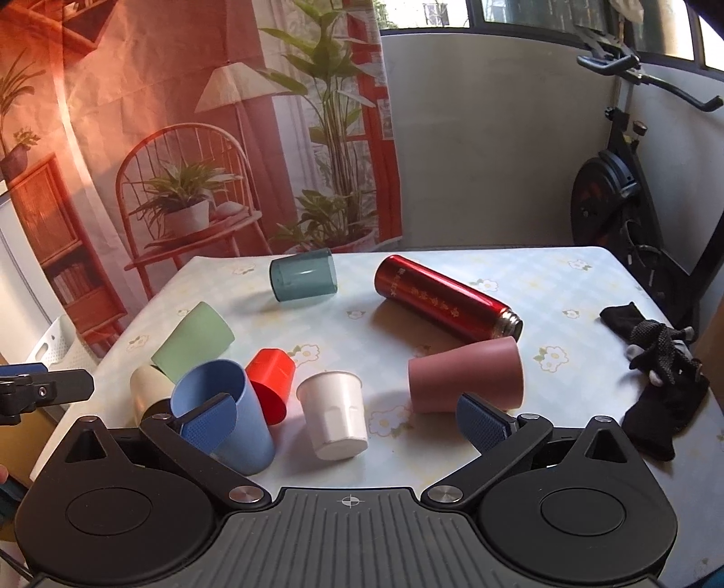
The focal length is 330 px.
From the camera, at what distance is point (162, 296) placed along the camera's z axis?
60.2 centimetres

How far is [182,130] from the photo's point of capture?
74.2 cm

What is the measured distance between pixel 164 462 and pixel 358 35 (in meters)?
1.137

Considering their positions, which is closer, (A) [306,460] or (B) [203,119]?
(A) [306,460]

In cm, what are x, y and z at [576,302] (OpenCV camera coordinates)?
(32.8, -1.8, 40.4)

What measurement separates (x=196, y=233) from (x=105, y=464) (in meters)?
0.991

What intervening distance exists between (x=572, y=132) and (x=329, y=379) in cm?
148.3

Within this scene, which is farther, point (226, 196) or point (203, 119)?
point (226, 196)

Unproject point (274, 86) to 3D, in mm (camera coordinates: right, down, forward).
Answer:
(-205, -649, 782)

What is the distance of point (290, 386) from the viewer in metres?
0.381

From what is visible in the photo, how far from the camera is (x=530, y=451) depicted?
69 millimetres

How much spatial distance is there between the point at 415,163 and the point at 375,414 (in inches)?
49.42

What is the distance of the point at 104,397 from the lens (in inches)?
15.59

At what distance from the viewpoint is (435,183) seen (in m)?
1.350

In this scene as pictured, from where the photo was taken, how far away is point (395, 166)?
107.4 cm

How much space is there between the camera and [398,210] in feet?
3.879

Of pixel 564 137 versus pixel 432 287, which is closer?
pixel 432 287

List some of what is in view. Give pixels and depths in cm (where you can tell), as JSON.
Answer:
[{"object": "exercise bike", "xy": [634, 195]}, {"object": "table", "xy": [566, 290], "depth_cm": 42.8}, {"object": "pink cup", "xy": [466, 376], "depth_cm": 27.9}, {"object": "red cup", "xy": [272, 382], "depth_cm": 31.6}, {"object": "red thermos", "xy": [446, 303], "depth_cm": 37.3}, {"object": "white cup", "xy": [335, 419], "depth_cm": 27.6}]
